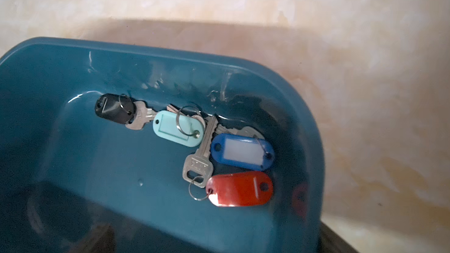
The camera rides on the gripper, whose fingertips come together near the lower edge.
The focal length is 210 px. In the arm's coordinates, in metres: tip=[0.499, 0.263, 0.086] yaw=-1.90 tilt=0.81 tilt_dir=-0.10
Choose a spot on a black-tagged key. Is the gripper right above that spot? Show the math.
Black-tagged key: at (114, 107)
Spot straight below the gripper: (228, 222)
Error right in the image ≈ -0.103 m
Error up in the image ≈ 0.091 m
Image right, in the arm's axes = (cos(yaw), sin(yaw)) = (cos(-1.90), sin(-1.90)) = (-0.323, -0.946)
Image up, in the arm's axes = (-sin(yaw), cos(yaw)) = (0.946, -0.323)
Move = error right × image right + error up × image up = -0.103 × (-0.323, -0.946) + 0.091 × (0.946, -0.323) = (0.119, 0.068) m
New position = tip + move = (0.499, 0.263) + (0.119, 0.068) = (0.618, 0.331) m
Length of the move = √(0.119² + 0.068²) = 0.137 m
Lined up (within 0.02 m)? 0.137 ≥ 0.02, so no
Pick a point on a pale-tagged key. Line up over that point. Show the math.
Pale-tagged key: at (144, 115)
Spot straight below the gripper: (228, 222)
Error right in the image ≈ -0.075 m
Error up in the image ≈ 0.082 m
Image right, in the arm's axes = (cos(yaw), sin(yaw)) = (cos(-1.90), sin(-1.90)) = (-0.323, -0.946)
Image up, in the arm's axes = (-sin(yaw), cos(yaw)) = (0.946, -0.323)
Move = error right × image right + error up × image up = -0.075 × (-0.323, -0.946) + 0.082 × (0.946, -0.323) = (0.102, 0.044) m
New position = tip + move = (0.499, 0.263) + (0.102, 0.044) = (0.601, 0.307) m
Length of the move = √(0.102² + 0.044²) = 0.111 m
Lined up to begin with (within 0.02 m)? 0.111 ≥ 0.02, so no
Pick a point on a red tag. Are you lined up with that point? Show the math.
Red tag: at (242, 189)
Spot straight below the gripper: (228, 222)
Error right in the image ≈ 0.013 m
Error up in the image ≈ 0.021 m
Image right, in the arm's axes = (cos(yaw), sin(yaw)) = (cos(-1.90), sin(-1.90)) = (-0.323, -0.946)
Image up, in the arm's axes = (-sin(yaw), cos(yaw)) = (0.946, -0.323)
Move = error right × image right + error up × image up = 0.013 × (-0.323, -0.946) + 0.021 × (0.946, -0.323) = (0.016, -0.019) m
New position = tip + move = (0.499, 0.263) + (0.016, -0.019) = (0.515, 0.244) m
Length of the move = √(0.016² + (-0.019)²) = 0.025 m
Lined up (within 0.02 m)? 0.025 ≥ 0.02, so no
